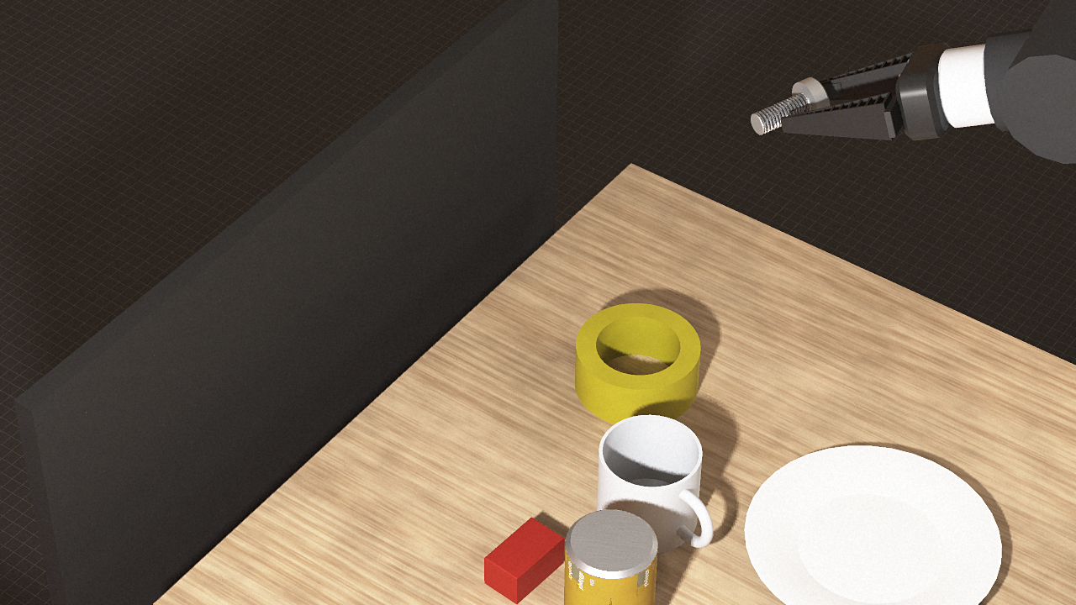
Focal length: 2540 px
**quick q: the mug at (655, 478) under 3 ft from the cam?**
No.

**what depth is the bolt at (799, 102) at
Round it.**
7 ft.

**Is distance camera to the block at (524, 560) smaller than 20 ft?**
Yes.

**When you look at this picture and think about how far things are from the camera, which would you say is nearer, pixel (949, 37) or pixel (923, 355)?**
Pixel (923, 355).

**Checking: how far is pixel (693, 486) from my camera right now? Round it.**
7 ft.

